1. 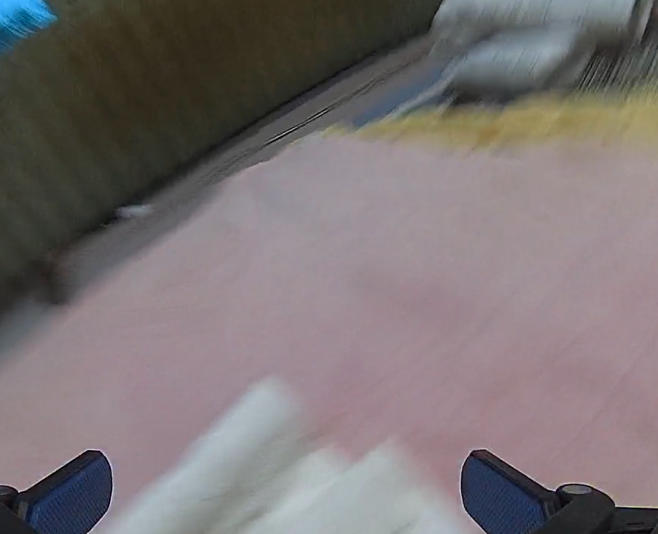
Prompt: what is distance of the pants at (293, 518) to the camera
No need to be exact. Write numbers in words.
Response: Two hundred eleven millimetres.

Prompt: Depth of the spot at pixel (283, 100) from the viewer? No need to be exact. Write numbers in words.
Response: One thousand four hundred fifty-five millimetres.

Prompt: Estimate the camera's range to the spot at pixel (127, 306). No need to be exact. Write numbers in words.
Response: Five hundred forty-six millimetres.

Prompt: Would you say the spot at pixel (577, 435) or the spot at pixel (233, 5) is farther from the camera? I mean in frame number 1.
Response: The spot at pixel (233, 5).

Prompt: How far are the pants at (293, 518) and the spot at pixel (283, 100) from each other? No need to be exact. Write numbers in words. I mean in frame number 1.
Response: One thousand three hundred seventy-two millimetres.

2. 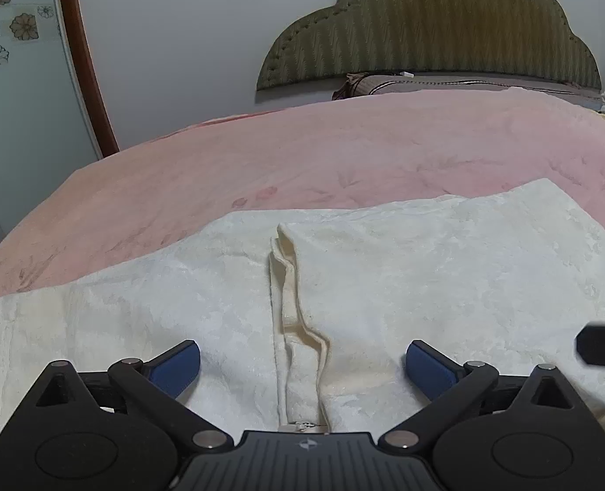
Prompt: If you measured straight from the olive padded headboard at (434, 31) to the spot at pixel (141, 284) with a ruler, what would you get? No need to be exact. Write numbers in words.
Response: One thousand five hundred forty-two millimetres.

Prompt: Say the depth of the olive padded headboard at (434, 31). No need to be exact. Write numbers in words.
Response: One thousand one hundred forty-seven millimetres.

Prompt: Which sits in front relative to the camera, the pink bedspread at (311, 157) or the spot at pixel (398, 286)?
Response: The spot at pixel (398, 286).

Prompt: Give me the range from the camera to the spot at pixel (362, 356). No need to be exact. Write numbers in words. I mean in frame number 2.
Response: One hundred thirty-seven millimetres.

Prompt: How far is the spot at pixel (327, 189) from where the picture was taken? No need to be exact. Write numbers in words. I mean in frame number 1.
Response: Five hundred forty-seven millimetres.

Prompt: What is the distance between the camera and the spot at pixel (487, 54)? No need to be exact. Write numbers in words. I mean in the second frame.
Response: One thousand two hundred one millimetres.

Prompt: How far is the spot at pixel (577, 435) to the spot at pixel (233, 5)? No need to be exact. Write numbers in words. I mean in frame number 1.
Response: One thousand four hundred twenty-nine millimetres.

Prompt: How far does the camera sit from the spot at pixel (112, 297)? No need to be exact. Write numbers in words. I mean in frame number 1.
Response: Six hundred three millimetres.

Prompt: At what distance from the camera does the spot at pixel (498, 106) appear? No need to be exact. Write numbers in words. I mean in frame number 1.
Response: Five hundred sixty millimetres.

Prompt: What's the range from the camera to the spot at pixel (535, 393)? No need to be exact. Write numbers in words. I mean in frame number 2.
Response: Sixty-three millimetres.

